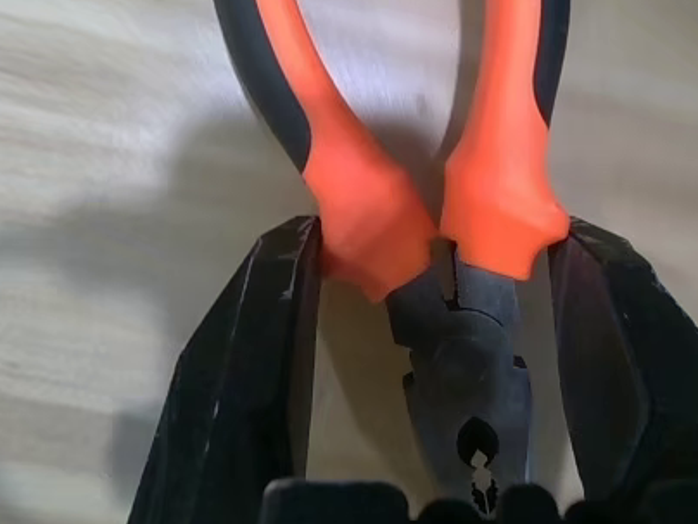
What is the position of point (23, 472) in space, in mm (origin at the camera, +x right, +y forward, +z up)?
(-59, 130, -38)

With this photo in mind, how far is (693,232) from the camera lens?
137 mm

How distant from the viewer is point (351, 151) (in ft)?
0.360

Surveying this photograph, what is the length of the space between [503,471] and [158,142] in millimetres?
84

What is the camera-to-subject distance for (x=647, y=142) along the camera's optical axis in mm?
135

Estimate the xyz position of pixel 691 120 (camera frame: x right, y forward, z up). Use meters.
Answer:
(0.070, 0.135, 0.029)

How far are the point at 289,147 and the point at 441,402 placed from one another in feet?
0.159

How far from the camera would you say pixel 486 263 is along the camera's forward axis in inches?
4.38

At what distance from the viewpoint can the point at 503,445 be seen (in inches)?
4.49

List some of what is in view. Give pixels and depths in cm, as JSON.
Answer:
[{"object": "pliers", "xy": [498, 142], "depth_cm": 10.7}]

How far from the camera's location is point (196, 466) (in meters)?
0.074

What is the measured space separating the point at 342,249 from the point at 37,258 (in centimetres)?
5.7

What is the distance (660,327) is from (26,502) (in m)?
0.112

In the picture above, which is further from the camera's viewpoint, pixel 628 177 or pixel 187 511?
pixel 628 177

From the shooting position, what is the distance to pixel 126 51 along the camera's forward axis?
0.126 meters

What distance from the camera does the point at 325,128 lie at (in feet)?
0.359

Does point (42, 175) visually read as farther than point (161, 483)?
Yes

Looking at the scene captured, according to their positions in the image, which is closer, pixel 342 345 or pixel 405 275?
pixel 405 275
